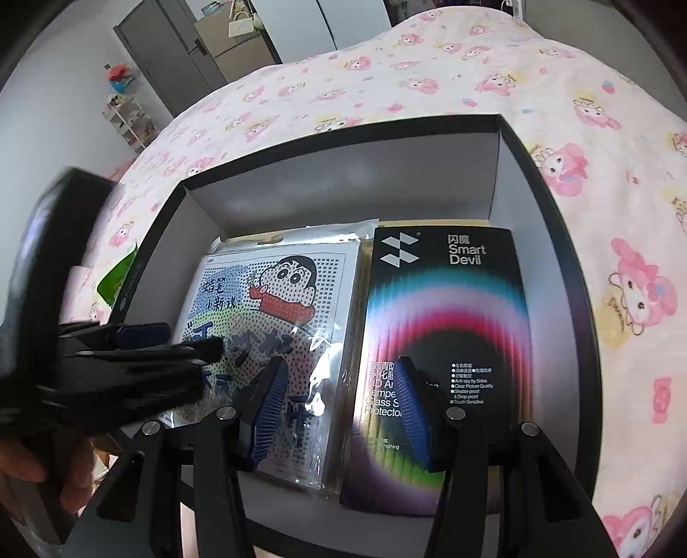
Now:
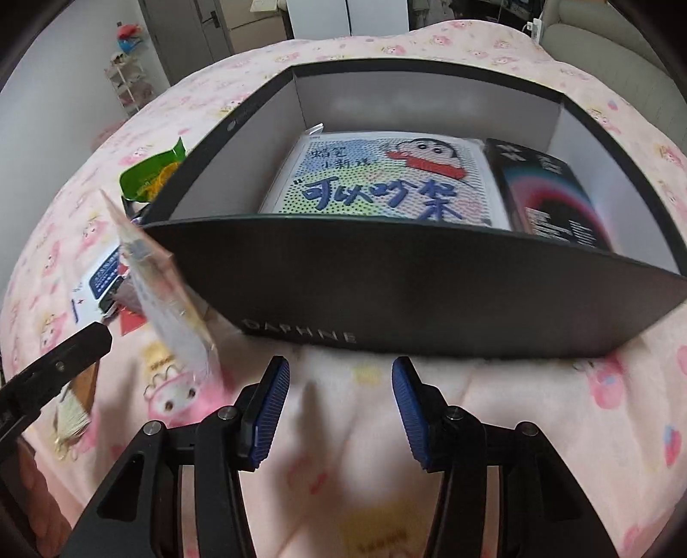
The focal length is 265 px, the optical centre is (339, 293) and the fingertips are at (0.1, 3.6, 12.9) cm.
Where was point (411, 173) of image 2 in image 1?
[260, 321]
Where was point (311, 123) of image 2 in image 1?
[220, 229]
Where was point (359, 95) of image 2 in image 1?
[248, 195]
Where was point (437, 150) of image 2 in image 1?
[295, 278]
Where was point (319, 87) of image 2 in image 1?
[211, 196]
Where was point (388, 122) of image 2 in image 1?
[286, 213]
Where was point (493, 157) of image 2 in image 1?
[366, 271]
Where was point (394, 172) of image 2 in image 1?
[248, 320]
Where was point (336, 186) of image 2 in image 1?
[209, 335]
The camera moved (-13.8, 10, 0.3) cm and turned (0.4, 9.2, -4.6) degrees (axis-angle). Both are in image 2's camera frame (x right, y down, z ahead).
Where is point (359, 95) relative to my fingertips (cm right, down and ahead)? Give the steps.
In image 1: (248, 195)
Lens distortion: too large to triangulate
Estimated depth ≈ 21.0 cm
Right of the camera ≈ 2.0 cm
Down from the camera ≈ -19.8 cm
Offset = (right, down, depth) - fingertips = (2.0, -19.8, 21.0) - (0.1, 3.6, 12.9) = (1.9, -23.4, 8.1) cm
Would the fingertips close on that exact spot? no
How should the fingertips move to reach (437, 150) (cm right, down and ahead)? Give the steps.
In image 1: (295, 278)
Lens distortion: too large to triangulate
Estimated depth ≈ 17.9 cm
Right of the camera ≈ 7.8 cm
Down from the camera ≈ -11.4 cm
Offset = (right, down, depth) - fingertips = (7.8, -11.4, 17.9) - (0.1, 3.6, 12.9) = (7.7, -15.0, 5.0) cm
Would the fingertips close on that exact spot? no
